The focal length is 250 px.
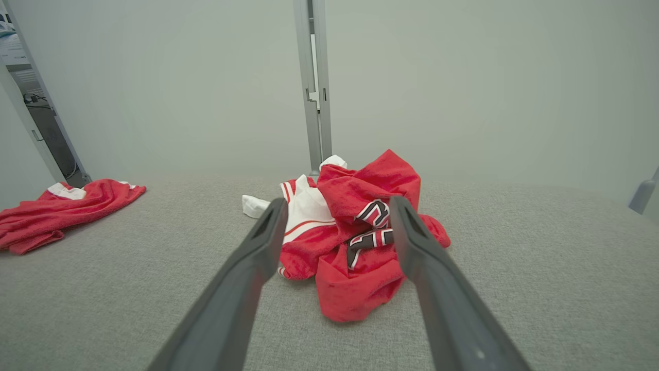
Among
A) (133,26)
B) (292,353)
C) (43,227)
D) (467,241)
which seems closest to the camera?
(292,353)

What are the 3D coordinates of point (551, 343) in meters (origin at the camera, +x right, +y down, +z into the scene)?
(0.180, 0.128, 0.196)

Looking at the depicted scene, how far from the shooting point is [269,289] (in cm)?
25.6

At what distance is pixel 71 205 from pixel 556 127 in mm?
1077

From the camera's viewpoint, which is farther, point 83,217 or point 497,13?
point 497,13

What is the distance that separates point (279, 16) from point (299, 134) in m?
0.327

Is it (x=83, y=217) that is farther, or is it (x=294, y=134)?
(x=294, y=134)

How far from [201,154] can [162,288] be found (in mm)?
743

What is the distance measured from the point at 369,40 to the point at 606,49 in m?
0.573

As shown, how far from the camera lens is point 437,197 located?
407 millimetres

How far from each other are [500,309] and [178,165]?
105.0 centimetres

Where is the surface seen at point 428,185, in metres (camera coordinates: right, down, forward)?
(0.177, -0.001, 0.451)

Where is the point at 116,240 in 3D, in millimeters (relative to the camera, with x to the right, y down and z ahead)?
(-298, 77, 348)

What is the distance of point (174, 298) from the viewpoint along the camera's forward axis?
0.839 ft

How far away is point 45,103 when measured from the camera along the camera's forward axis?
0.918 metres

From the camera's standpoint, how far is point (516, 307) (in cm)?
22.5

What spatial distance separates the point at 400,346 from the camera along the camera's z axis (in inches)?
7.99

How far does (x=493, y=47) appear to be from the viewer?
0.616 metres

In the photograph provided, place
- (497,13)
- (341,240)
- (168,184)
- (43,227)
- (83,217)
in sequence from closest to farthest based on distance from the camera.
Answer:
(341,240) → (43,227) → (83,217) → (168,184) → (497,13)

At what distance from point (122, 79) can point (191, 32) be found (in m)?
0.327

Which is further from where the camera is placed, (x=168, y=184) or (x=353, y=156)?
(x=353, y=156)

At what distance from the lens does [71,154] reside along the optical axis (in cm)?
101.4

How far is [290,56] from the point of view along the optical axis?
71.6 cm
